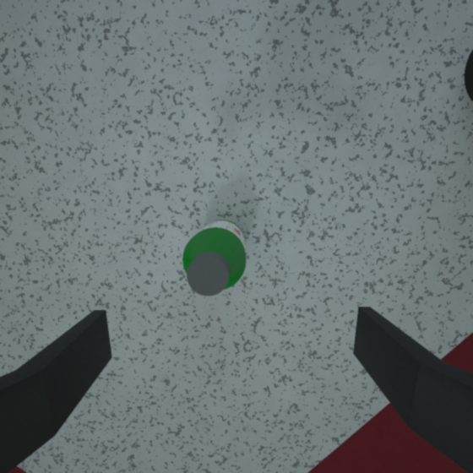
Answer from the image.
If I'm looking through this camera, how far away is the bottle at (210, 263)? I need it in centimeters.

15.6 cm

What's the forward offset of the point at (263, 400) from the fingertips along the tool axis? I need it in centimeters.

19.7 cm

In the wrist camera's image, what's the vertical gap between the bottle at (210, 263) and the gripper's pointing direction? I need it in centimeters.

up by 0.2 cm

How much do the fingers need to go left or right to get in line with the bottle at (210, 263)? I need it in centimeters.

left by 1.6 cm

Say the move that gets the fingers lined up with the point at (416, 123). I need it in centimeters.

right by 21.6 cm / up by 13.0 cm

